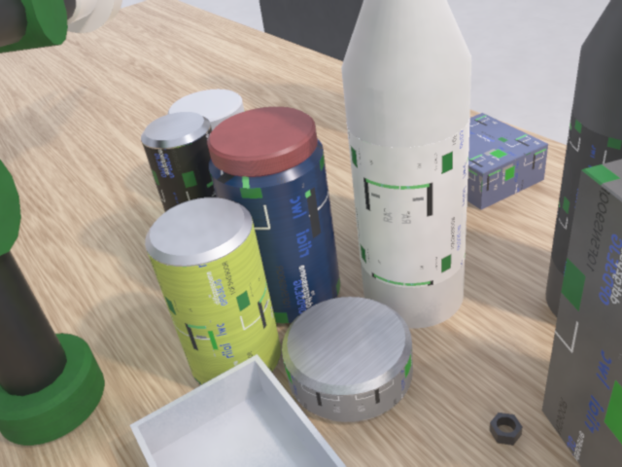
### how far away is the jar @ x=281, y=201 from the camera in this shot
39.0 centimetres

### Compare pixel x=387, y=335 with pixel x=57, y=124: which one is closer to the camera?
pixel x=387, y=335

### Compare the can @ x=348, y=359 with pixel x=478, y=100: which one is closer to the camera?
the can @ x=348, y=359

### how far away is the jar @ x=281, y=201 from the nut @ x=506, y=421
19.3 centimetres

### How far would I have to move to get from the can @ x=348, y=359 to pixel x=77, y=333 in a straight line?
23.3 centimetres

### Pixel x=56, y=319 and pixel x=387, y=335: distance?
28.0 centimetres

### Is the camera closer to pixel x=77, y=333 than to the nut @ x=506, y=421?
no

